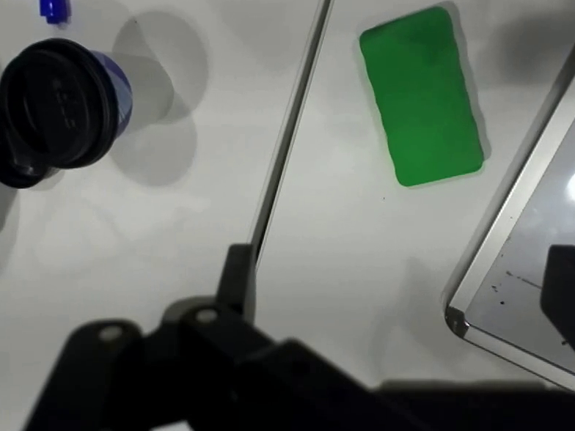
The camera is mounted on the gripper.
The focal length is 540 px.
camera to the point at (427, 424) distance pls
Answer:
8.1 cm
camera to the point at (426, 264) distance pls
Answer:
39.1 cm
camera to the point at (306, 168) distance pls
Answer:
40.0 cm
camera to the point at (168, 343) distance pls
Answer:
11.4 cm
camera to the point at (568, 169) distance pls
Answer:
33.8 cm
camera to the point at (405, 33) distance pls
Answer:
33.1 cm
